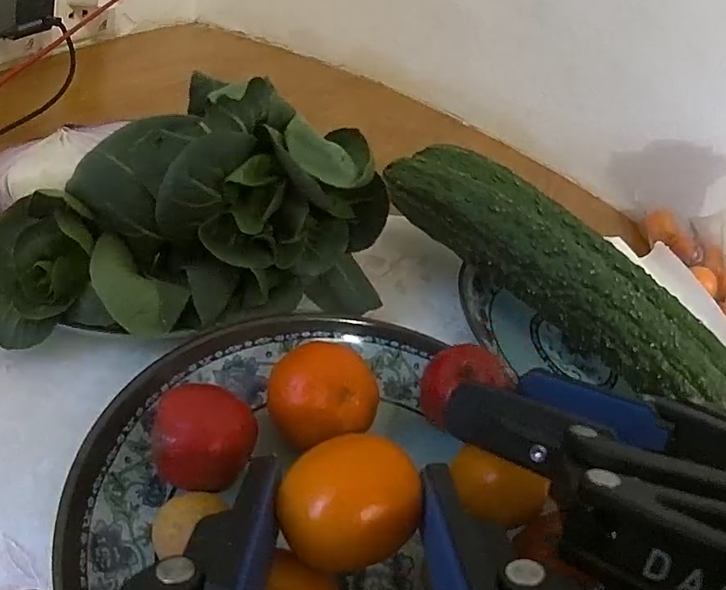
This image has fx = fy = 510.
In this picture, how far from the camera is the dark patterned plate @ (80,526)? Its depth is about 106 millimetres.
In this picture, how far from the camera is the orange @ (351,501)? Its depth is about 97 millimetres.
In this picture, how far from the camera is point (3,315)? Its depth is about 143 millimetres.
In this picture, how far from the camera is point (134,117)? Its depth is about 320 millimetres.
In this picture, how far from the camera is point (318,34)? Its depth is about 507 millimetres.
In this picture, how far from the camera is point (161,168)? Its depth is about 152 millimetres.
